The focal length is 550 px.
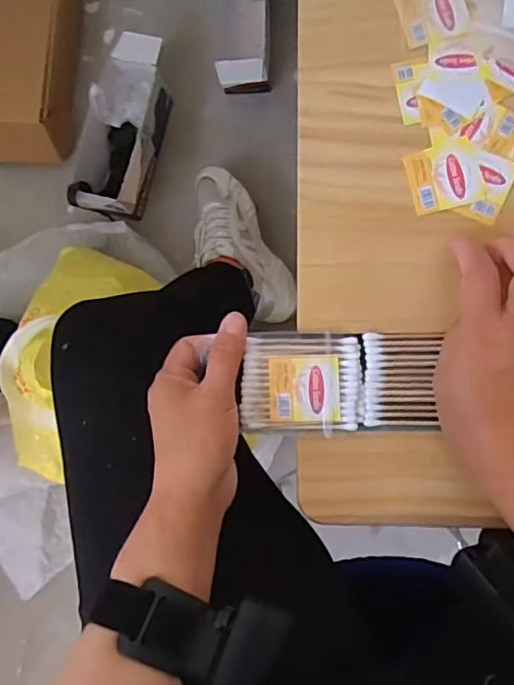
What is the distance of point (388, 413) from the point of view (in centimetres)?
34.0

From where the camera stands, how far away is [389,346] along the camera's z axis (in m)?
0.34

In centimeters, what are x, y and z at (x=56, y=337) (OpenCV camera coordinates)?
(-16.5, -0.4, 45.5)

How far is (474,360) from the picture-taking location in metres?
0.30

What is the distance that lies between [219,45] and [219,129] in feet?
0.43

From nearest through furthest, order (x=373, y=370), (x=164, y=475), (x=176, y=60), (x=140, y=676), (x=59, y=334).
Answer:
(x=140, y=676) < (x=164, y=475) < (x=373, y=370) < (x=59, y=334) < (x=176, y=60)

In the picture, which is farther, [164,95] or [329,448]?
[164,95]

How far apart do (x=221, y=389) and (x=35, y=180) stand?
2.775 feet

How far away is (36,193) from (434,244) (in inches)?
34.07

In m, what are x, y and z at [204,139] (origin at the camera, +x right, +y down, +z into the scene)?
(-0.089, -0.345, 0.933)

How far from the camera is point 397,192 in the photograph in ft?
1.17

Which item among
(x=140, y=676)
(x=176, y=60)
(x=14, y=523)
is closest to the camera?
(x=140, y=676)

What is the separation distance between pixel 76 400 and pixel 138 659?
228 mm

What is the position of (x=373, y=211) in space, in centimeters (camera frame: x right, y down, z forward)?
(7.6, -8.5, 35.8)

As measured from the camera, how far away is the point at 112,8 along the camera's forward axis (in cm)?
98.4

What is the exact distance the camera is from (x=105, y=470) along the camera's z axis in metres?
0.44

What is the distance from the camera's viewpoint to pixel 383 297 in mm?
351

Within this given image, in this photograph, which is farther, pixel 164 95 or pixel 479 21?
pixel 164 95

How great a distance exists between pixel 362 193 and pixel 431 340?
0.11 m

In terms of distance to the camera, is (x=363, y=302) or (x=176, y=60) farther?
(x=176, y=60)

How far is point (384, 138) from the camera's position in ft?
1.18

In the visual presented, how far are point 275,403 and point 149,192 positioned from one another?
0.69m

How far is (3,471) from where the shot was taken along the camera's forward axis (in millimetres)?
798
